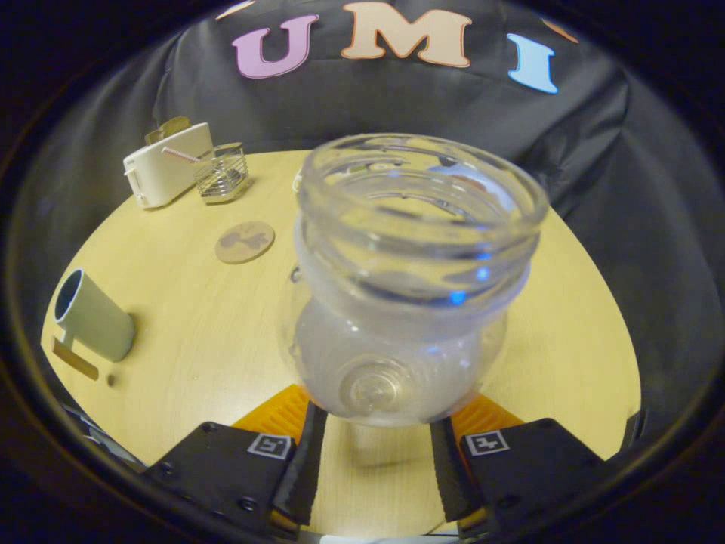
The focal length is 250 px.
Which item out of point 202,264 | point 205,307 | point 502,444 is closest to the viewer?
point 502,444

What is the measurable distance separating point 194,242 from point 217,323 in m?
0.180

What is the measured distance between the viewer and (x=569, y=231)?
331mm

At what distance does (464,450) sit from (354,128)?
0.779 metres

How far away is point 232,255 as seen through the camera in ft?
0.926

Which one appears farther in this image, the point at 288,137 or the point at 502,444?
the point at 288,137

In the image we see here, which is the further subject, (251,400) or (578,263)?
(578,263)

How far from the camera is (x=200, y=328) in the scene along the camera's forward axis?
21.8 centimetres

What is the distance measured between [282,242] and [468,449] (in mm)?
300

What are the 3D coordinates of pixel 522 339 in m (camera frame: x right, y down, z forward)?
(0.156, 0.075, 0.197)

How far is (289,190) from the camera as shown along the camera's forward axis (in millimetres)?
397

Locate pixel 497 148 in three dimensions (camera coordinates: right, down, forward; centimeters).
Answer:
(36.5, -40.2, 53.4)

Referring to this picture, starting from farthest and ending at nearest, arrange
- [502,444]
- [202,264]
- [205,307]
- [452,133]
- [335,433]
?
[452,133]
[202,264]
[205,307]
[335,433]
[502,444]

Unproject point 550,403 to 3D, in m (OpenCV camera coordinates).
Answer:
(0.171, 0.139, 0.146)

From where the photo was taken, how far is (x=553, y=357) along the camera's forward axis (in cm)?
17.8

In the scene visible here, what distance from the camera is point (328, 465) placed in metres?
0.130

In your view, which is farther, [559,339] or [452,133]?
[452,133]

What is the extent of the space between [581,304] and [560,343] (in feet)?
0.282

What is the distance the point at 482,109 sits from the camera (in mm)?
462

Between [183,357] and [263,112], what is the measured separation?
0.775 meters

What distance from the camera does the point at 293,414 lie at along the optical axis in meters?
0.097

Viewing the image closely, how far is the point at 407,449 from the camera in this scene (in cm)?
14.0

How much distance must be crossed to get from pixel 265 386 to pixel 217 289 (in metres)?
0.142
